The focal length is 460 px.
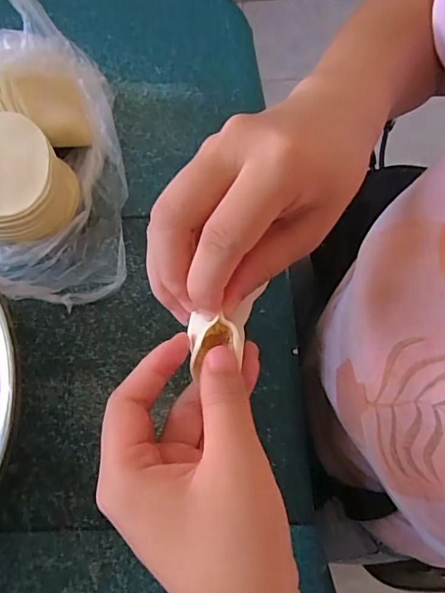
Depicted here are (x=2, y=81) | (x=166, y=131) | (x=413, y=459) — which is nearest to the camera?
(x=413, y=459)

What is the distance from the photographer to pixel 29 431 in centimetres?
34.5

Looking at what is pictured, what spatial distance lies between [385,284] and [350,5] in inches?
58.92

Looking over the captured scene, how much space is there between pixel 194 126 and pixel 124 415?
31.4cm

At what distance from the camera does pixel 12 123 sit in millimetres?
345

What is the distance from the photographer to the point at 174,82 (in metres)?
0.439

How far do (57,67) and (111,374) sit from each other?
0.240 meters

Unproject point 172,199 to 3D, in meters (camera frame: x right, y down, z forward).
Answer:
(-0.021, -0.037, 0.188)

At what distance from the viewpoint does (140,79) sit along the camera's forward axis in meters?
0.438

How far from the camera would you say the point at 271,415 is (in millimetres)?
359

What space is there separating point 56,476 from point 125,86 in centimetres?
34.5

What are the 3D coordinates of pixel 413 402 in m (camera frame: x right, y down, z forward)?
(0.094, 0.055, 0.232)

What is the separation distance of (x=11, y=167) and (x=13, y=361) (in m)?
0.150

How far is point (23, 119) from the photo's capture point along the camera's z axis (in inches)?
13.62

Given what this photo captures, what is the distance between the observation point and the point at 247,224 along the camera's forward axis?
0.181m

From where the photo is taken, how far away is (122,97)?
1.417ft

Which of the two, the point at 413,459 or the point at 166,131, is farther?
the point at 166,131

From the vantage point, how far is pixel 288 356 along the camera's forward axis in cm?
37.6

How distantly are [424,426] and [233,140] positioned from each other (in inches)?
6.26

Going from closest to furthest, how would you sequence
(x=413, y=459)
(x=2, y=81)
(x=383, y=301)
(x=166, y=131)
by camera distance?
(x=413, y=459) → (x=383, y=301) → (x=2, y=81) → (x=166, y=131)

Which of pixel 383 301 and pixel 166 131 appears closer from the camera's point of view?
pixel 383 301

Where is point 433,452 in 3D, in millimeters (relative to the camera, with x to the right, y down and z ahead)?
(98, 75, 218)

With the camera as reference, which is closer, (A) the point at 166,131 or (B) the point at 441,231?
(B) the point at 441,231
